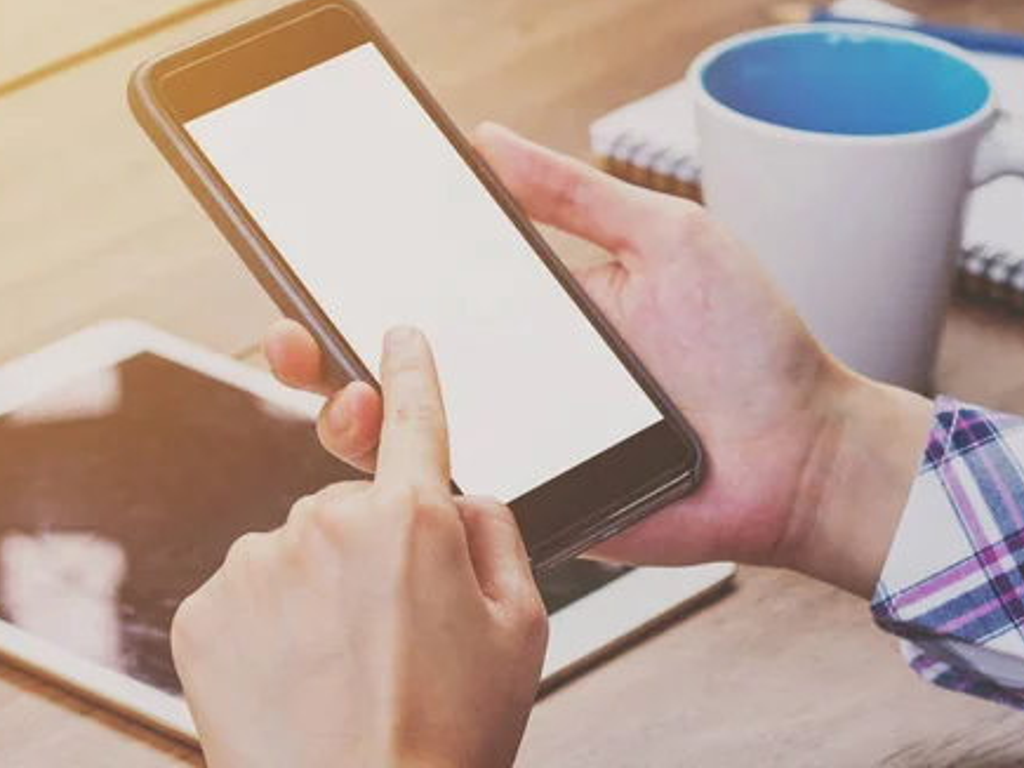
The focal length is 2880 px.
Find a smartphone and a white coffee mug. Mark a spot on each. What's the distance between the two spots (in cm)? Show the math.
Smartphone: pixel (417, 262), depth: about 69.4 cm
White coffee mug: pixel (872, 180), depth: about 72.6 cm
Gap in the image plane: about 11.5 cm
Depth gap = 72.6 - 69.4 = 3.2 cm
Total distance = sqrt(gap in the image plane^2 + depth gap^2) = sqrt(11.5^2 + 3.2^2) = 11.9 cm
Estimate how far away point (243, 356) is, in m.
0.795
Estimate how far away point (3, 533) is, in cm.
71.0
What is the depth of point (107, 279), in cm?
83.2
